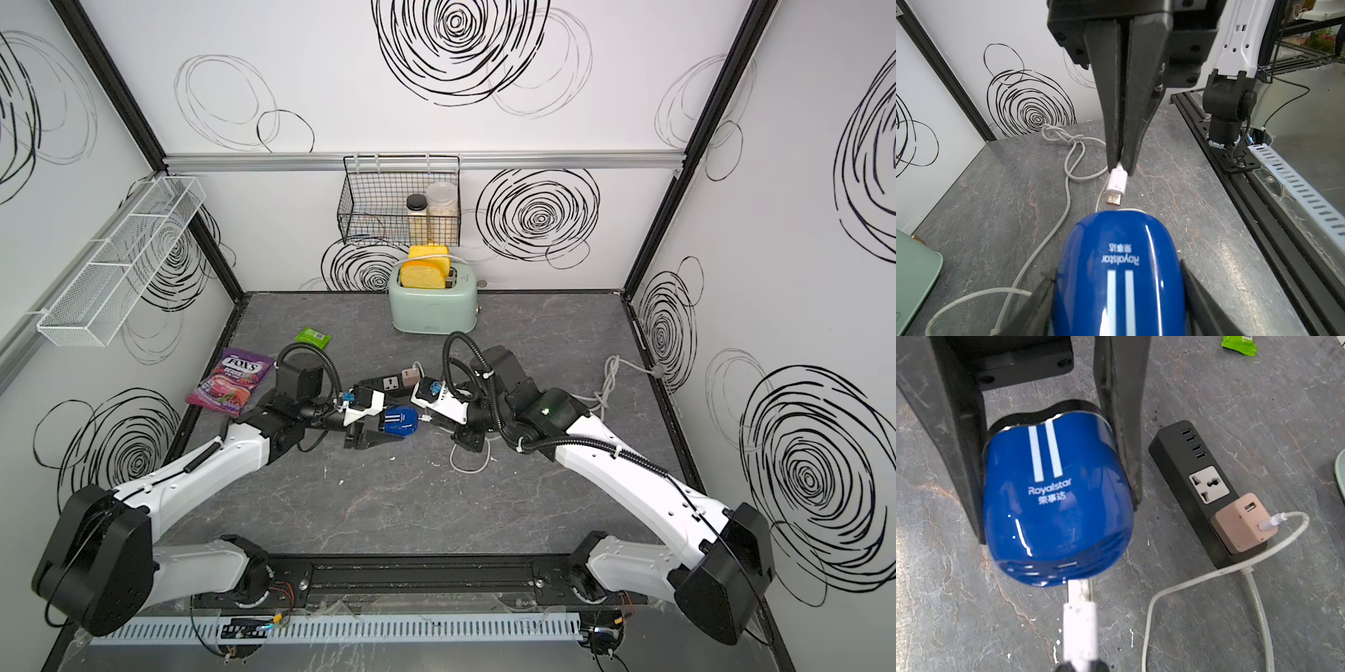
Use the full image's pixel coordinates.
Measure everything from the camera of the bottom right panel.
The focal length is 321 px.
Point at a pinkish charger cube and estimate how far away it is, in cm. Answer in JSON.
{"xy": [1244, 522], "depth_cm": 28.3}
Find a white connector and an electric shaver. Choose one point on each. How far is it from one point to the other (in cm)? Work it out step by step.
White connector: at (1080, 634), depth: about 9.1 cm
Electric shaver: at (1053, 469), depth: about 10.8 cm
Difference in the image plane: about 4.6 cm
Depth difference = 10.8 - 9.1 = 1.7 cm
Straight-line distance = sqrt(difference in the image plane^2 + depth difference^2) = sqrt(4.6^2 + 1.7^2) = 4.9 cm
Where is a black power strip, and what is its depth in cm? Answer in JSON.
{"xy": [1192, 469], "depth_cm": 35.0}
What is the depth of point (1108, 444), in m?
0.120
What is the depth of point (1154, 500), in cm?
36.4
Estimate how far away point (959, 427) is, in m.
0.117
